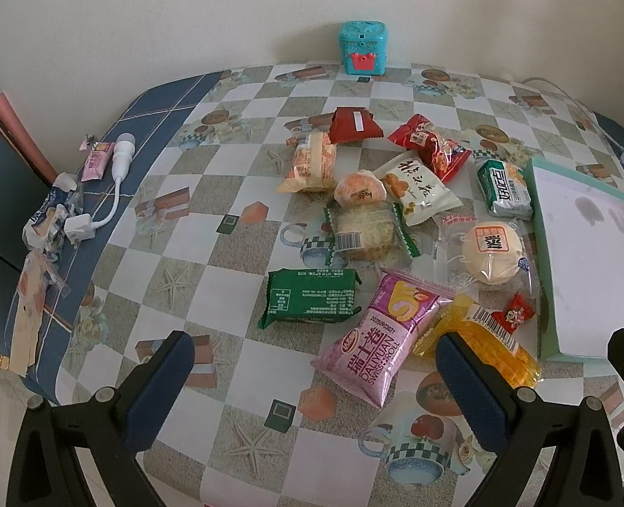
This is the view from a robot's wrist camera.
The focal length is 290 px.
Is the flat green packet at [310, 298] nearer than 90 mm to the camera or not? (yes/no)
No.

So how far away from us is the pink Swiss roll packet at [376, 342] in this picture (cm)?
18.5 cm.

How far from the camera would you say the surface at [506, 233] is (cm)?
Estimated at 20.4 cm.

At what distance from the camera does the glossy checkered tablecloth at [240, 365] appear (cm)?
About 22.9 cm from the camera.

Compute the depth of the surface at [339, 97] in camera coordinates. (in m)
Maybe 0.401 m.

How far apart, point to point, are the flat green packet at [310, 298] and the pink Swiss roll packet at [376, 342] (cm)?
Straight line: 6.5 cm.

